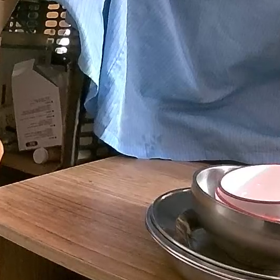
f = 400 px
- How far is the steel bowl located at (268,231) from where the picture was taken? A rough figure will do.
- 241 mm
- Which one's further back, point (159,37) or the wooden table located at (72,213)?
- point (159,37)
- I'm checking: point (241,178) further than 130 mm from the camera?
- yes
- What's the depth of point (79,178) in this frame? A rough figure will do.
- 456 mm
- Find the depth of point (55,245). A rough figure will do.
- 289 mm
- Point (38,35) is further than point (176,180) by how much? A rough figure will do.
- 322 mm
